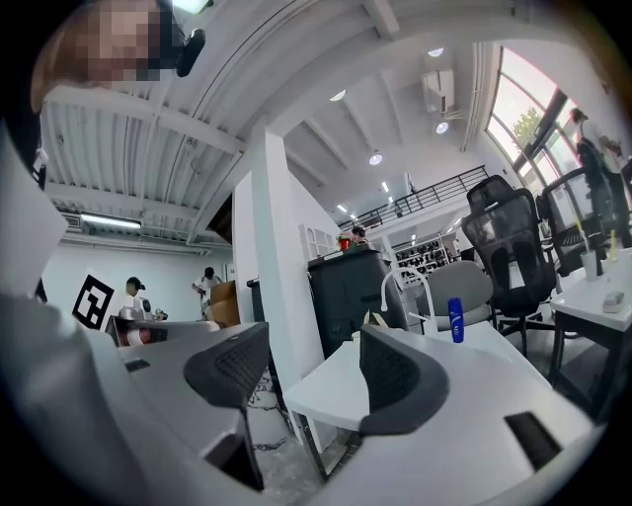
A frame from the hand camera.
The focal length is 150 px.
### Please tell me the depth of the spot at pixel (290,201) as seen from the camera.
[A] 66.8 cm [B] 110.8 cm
[B]

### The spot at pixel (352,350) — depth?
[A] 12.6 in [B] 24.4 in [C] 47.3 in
[B]

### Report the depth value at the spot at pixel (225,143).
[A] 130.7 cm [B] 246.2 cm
[A]

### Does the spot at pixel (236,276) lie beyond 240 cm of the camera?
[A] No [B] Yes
[A]

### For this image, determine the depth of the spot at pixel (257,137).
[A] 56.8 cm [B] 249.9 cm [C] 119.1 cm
[C]

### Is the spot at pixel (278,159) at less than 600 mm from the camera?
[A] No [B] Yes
[A]

